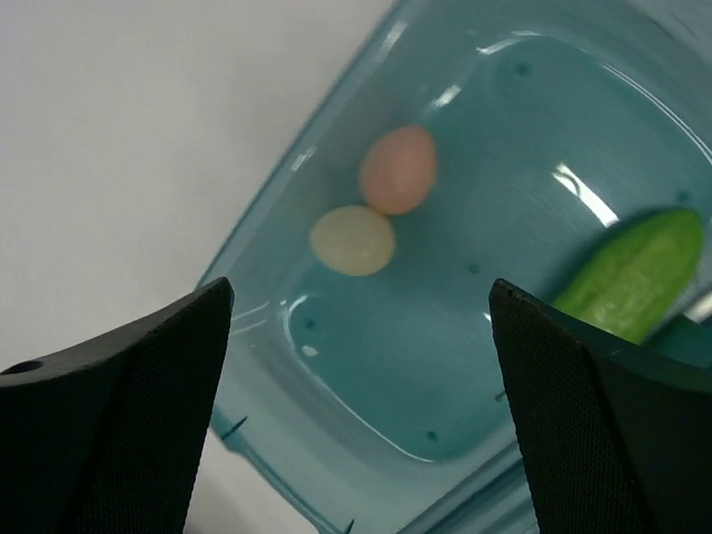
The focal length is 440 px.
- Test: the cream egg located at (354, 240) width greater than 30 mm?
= yes
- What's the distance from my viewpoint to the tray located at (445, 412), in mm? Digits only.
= 324
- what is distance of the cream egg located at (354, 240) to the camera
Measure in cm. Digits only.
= 28.1
